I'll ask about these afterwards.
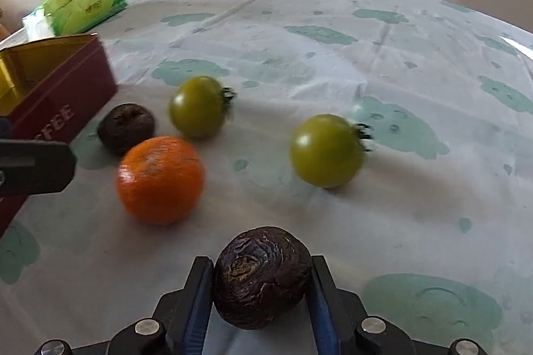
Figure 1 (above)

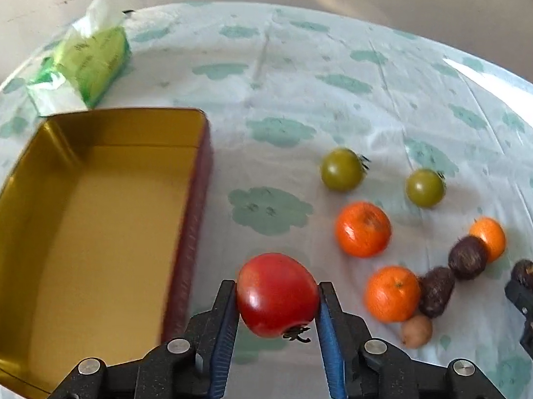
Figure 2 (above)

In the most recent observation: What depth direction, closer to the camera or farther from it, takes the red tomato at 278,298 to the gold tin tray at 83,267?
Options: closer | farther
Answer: farther
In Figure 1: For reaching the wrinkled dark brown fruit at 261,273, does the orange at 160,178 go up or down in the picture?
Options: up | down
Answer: down
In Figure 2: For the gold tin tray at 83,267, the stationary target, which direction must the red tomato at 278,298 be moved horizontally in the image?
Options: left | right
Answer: left
